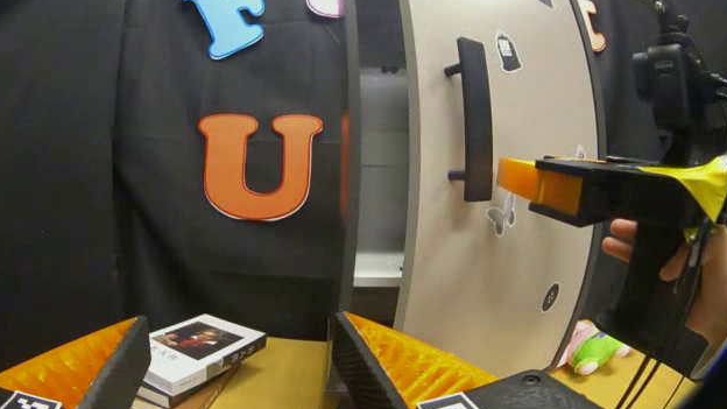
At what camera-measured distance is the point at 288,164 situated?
2.791 feet

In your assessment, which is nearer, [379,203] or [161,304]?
[379,203]

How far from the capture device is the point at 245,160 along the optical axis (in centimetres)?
84.4

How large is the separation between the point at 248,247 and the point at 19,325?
607 millimetres

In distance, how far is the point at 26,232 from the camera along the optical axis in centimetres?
55.2

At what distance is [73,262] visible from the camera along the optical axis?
2.232 ft

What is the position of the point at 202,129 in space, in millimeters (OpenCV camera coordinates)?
(-393, -207, 835)

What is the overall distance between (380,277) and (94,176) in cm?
74.1

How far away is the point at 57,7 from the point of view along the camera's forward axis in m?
0.530

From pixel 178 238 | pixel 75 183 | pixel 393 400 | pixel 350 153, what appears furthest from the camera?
pixel 178 238

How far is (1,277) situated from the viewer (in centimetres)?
49.2

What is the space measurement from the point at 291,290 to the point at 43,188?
2.126ft

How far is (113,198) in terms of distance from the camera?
0.813 m

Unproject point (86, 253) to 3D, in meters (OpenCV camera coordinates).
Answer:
(-0.650, 0.162, 0.716)

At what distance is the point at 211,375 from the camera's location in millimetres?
513

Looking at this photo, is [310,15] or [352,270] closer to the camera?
[352,270]

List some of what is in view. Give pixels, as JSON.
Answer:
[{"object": "white cabinet door", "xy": [501, 84]}, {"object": "green soft toy", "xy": [594, 350]}]

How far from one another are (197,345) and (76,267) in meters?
0.426
